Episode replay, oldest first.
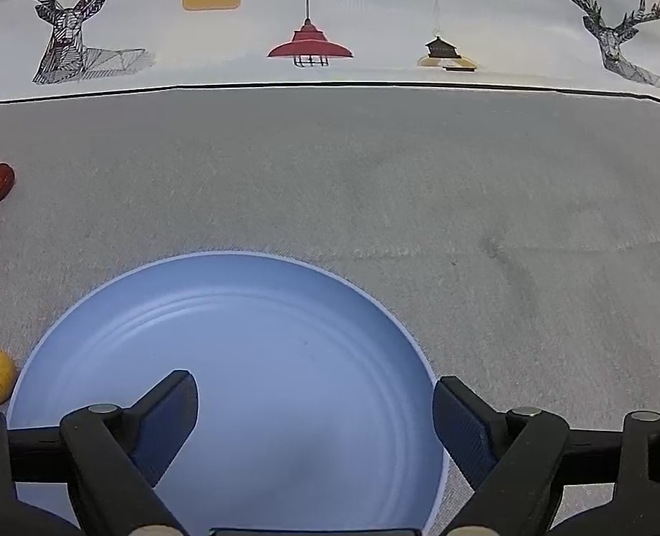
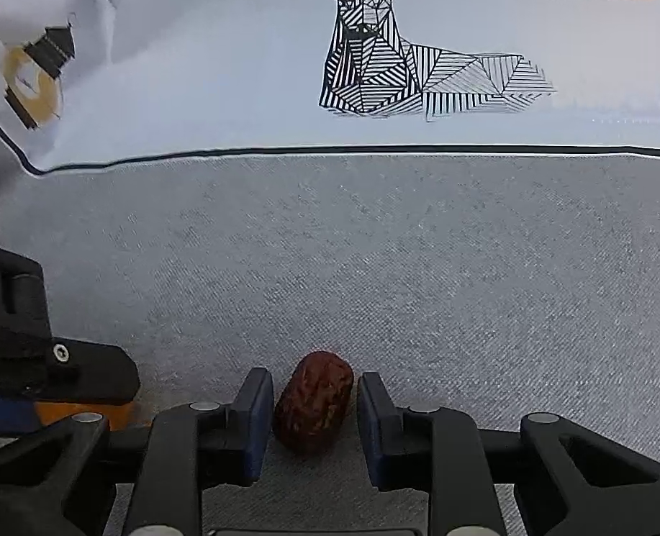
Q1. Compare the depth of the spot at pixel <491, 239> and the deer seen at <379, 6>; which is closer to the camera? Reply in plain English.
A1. Depth-wise, of the spot at pixel <491, 239> and the deer seen at <379, 6>, the nearer is the spot at pixel <491, 239>.

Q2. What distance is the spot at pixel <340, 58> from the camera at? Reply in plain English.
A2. Measured from the camera, the spot at pixel <340, 58> is 0.293 m away.

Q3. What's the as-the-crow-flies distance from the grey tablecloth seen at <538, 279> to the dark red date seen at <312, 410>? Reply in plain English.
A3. A straight line from the grey tablecloth seen at <538, 279> to the dark red date seen at <312, 410> would be 0.095 m long.

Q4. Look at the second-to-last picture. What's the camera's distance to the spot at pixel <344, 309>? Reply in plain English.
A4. The distance between the lens and the spot at pixel <344, 309> is 0.274 m.

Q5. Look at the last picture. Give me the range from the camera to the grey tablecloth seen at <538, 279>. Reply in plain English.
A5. The camera sees the grey tablecloth seen at <538, 279> at a depth of 0.188 m.

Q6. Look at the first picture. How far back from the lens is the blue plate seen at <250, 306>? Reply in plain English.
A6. The blue plate seen at <250, 306> appears at a camera distance of 0.282 m.

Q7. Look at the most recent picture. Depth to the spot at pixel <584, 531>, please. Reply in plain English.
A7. The distance from the camera to the spot at pixel <584, 531> is 0.057 m.

